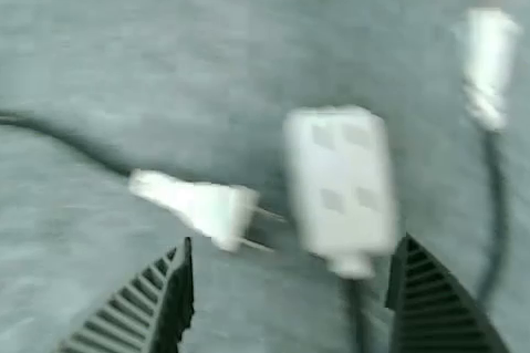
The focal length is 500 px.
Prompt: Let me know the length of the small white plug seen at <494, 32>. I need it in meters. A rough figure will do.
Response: About 0.04 m.

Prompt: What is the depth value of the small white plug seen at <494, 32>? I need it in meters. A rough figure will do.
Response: 0.17 m from the camera.

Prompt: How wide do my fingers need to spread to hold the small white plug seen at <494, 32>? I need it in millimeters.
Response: My estimate is 16 mm.

